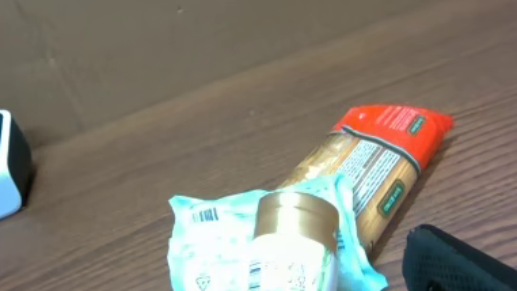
- How far off is the packet seen at [213, 229] from the hand's fingertips (mm)? Digits only.
= 204
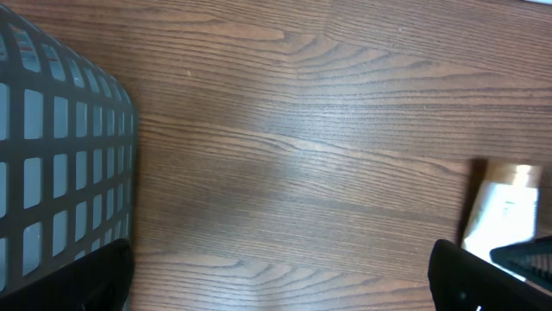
- How far off is the grey plastic basket seen at [70, 117] from the hand's fingertips (mm)? Digits only.
= 167
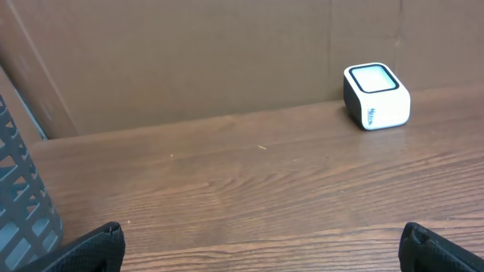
- How far off is the grey plastic basket seen at [30, 225] from the hand's fingertips (mm)? Digits only.
= 269
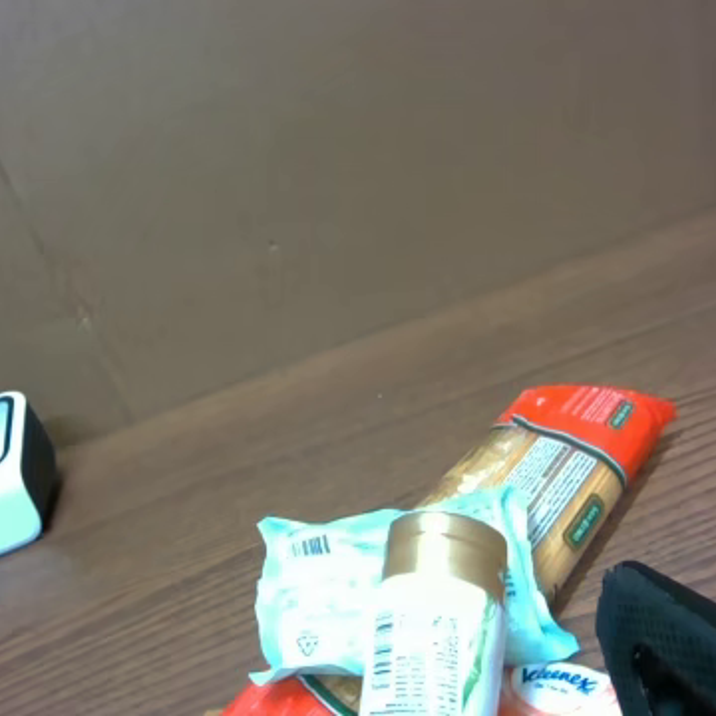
- How far off is the packet seen at [323, 565] from the hand's fingertips (mm)? Digits only.
= 203
